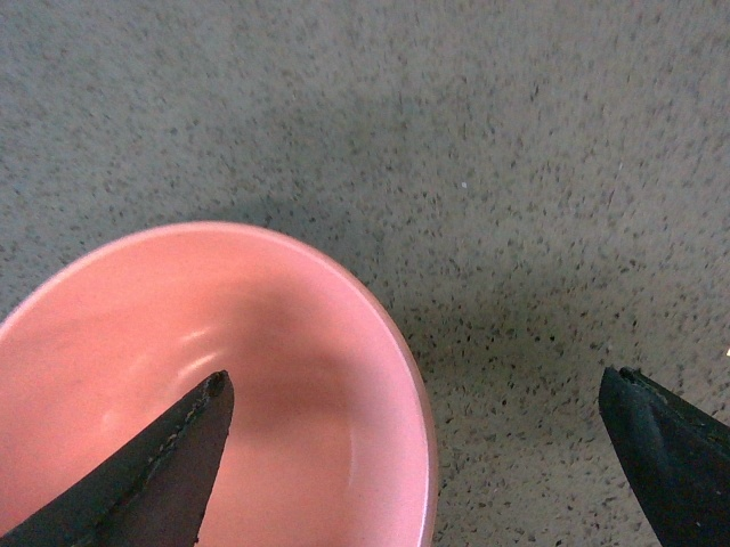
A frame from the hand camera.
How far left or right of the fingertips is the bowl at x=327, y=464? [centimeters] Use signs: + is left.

+2.2

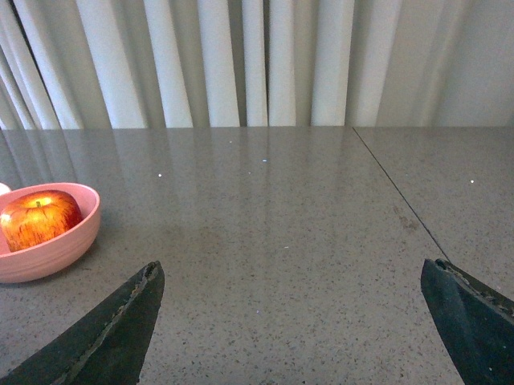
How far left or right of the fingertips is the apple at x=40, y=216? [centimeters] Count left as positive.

+21.5

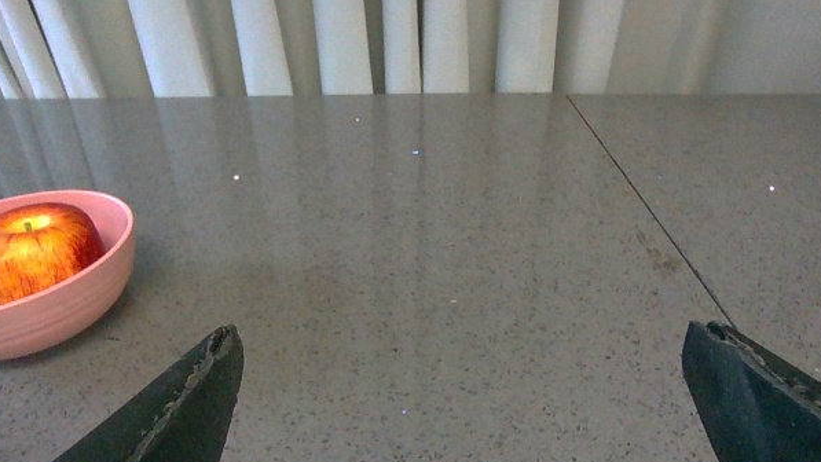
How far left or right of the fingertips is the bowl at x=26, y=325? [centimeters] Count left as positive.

+20.1

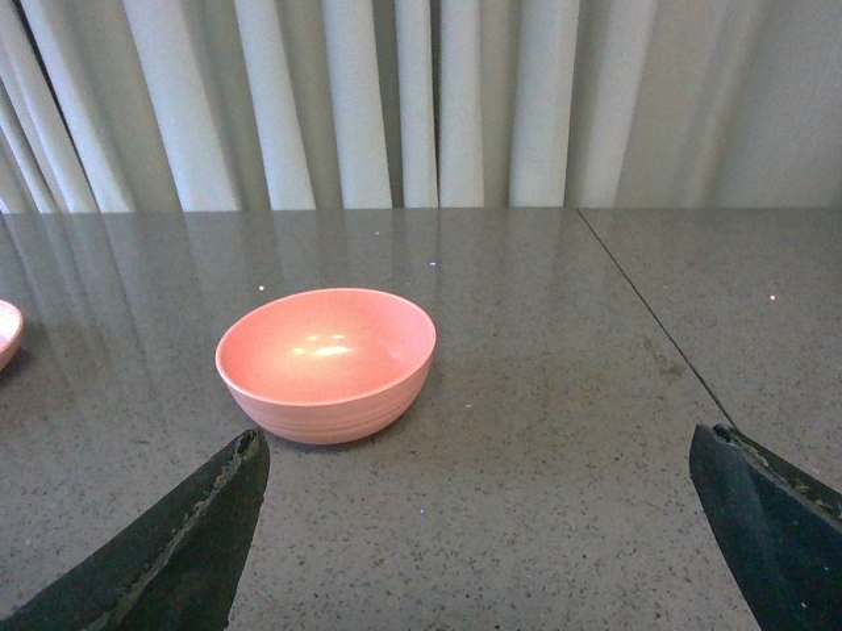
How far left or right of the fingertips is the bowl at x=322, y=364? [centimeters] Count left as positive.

+8.4

